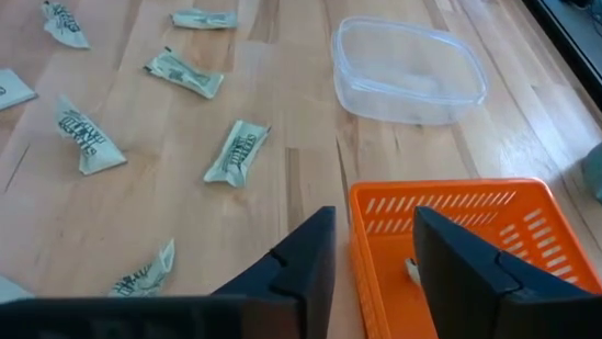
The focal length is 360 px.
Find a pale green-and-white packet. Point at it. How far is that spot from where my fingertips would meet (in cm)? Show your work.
Where the fingertips would meet: at (384, 226), depth ~ 10.9 cm
Pale green-and-white packet: at (101, 155), depth ~ 22.9 cm
Forward = object depth - fingertip depth = 22.9 - 10.9 = 12.0 cm
Right of the fingertips ~ -17.1 cm
Down from the fingertips ~ -2.5 cm
Distance = sqrt(forward**2 + right**2 + down**2) = sqrt(12.0**2 + (-17.1)**2 + (-2.5)**2) = 21.0 cm
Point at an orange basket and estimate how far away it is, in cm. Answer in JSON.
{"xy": [506, 208], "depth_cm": 27.2}
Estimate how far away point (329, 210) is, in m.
0.10
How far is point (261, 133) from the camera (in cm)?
28.0
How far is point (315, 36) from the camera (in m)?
0.38
